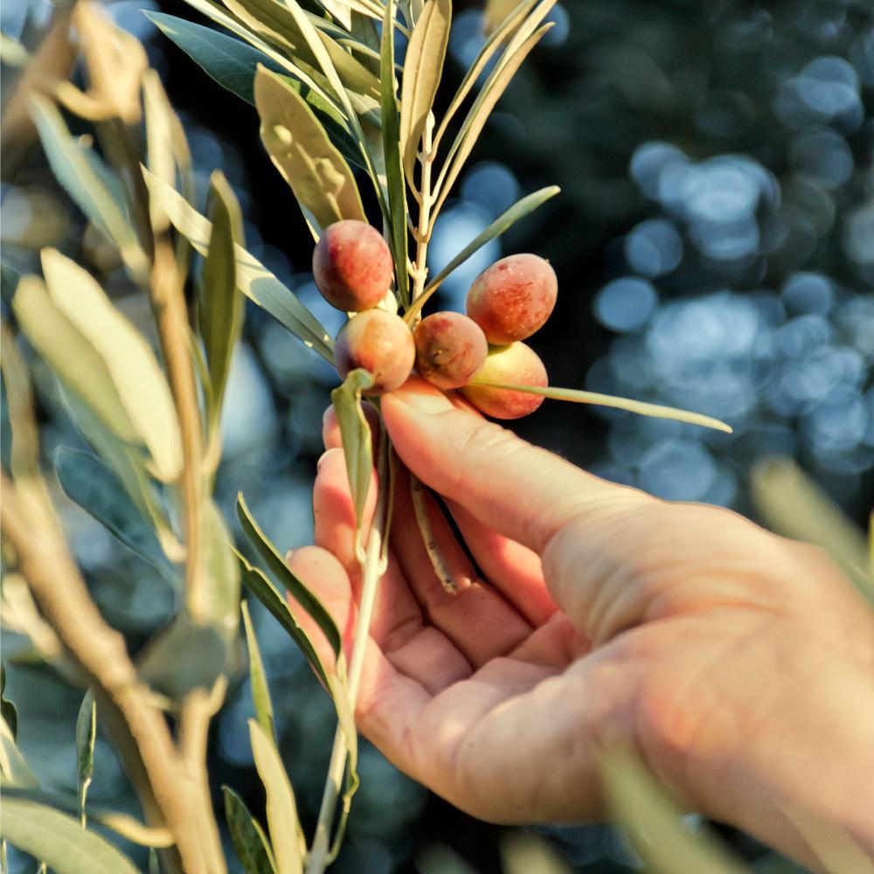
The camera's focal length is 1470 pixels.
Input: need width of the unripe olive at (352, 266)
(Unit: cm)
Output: about 2.0 centimetres
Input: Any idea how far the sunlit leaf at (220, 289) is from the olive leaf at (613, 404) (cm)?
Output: about 13.1 centimetres
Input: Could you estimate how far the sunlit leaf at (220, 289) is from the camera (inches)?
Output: about 11.5 inches
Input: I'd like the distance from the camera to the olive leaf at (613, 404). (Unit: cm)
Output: about 38.6 centimetres
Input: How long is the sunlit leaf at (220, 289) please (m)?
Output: about 0.050 metres
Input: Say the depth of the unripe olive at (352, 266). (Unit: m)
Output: about 0.371 metres
